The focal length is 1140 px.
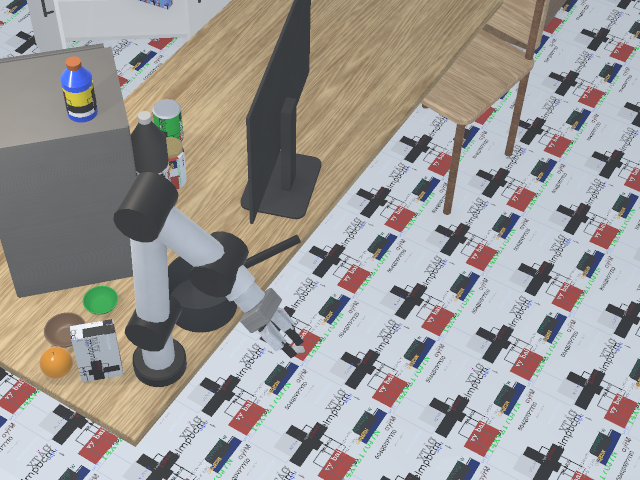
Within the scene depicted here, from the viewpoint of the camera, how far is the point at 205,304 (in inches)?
105.19

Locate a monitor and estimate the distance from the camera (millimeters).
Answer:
[280, 127], 2744 millimeters

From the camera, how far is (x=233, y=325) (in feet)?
8.721

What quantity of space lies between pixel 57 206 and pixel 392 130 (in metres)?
0.994

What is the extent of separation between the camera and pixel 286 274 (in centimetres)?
377.5

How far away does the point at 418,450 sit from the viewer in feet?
11.018

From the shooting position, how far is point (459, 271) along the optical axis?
3800 millimetres

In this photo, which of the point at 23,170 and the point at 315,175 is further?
the point at 315,175

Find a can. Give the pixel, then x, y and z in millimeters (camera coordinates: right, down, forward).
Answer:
(168,118), at (-390, -313, 2927)

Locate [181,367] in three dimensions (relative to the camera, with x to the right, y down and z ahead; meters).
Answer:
(-0.307, 0.283, 2.522)

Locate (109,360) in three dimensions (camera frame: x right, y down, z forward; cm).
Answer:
(-46.1, 26.4, 248.9)

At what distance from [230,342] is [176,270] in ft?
3.157

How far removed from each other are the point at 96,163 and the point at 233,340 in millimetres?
1293

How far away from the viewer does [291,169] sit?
285.5 cm

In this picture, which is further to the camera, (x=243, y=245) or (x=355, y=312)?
(x=355, y=312)

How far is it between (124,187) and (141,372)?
1.342ft

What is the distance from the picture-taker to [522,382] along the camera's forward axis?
3.521 m

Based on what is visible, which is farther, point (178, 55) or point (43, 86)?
point (178, 55)

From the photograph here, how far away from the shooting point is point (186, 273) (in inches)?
106.28
